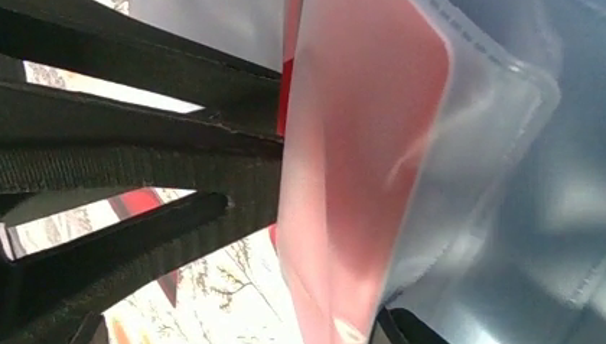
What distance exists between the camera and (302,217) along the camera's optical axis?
10.4 cm

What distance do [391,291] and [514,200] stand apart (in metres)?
0.023

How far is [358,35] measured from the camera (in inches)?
3.17

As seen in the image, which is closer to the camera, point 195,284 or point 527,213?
point 527,213

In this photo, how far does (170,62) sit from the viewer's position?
0.120 metres

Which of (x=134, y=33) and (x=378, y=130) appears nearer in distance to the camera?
(x=378, y=130)

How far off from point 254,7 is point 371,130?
5.6 cm

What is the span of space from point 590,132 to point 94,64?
8.9cm

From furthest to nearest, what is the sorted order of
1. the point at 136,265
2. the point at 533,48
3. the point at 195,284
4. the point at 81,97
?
the point at 195,284, the point at 136,265, the point at 81,97, the point at 533,48

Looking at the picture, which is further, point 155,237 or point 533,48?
point 155,237

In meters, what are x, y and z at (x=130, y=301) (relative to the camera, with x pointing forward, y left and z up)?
(0.327, 0.092, -0.068)

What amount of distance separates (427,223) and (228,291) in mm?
134

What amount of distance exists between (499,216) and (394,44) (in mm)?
26

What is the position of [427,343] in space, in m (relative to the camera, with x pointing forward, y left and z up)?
(0.081, -0.015, -0.021)

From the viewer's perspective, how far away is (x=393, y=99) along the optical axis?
3.13 inches

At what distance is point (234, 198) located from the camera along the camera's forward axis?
112 millimetres

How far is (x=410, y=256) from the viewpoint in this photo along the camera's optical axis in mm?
89

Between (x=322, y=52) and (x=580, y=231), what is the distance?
39mm

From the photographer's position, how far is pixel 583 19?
67mm

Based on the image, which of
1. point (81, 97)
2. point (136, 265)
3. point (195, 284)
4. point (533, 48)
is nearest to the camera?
point (533, 48)

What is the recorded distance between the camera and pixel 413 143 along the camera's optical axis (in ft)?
0.260

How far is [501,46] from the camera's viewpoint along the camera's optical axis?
0.225ft

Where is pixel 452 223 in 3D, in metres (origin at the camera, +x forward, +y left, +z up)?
(0.084, -0.019, -0.006)
